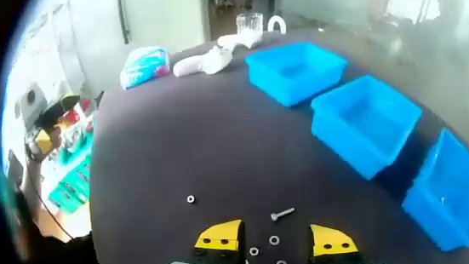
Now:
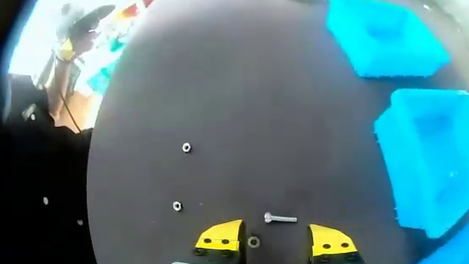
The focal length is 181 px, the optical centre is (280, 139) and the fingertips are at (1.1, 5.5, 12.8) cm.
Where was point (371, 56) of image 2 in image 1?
[290, 90]
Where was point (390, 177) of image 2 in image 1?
[341, 156]
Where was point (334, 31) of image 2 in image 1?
[258, 84]
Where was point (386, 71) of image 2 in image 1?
[304, 95]
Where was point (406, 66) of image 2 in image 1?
[317, 84]
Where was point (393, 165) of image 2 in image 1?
[338, 146]
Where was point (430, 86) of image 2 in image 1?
[338, 86]
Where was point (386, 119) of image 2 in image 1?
[317, 121]
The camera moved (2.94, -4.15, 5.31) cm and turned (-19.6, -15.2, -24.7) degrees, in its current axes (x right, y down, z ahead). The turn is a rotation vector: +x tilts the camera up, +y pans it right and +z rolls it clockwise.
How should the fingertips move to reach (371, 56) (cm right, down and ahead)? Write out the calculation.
In image 1: (290, 90)
Lens distortion: too large to triangulate
Estimated depth ~ 15.7 cm
Right of the camera ~ 9.5 cm
Down from the camera ~ -8.6 cm
From the fingertips = (right, down, depth) - fingertips = (9.5, -8.6, 15.7) - (1.1, 5.5, 12.8) = (8.4, -14.1, 2.9) cm
Would the fingertips close on that exact spot? no
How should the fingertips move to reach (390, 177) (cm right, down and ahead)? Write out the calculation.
In image 1: (341, 156)
Lens distortion: too large to triangulate
Estimated depth ~ 14.7 cm
Right of the camera ~ 10.4 cm
Down from the camera ~ 3.6 cm
From the fingertips = (right, down, depth) - fingertips = (10.4, 3.6, 14.7) - (1.1, 5.5, 12.8) = (9.3, -1.9, 1.9) cm
Would the fingertips close on that exact spot? no
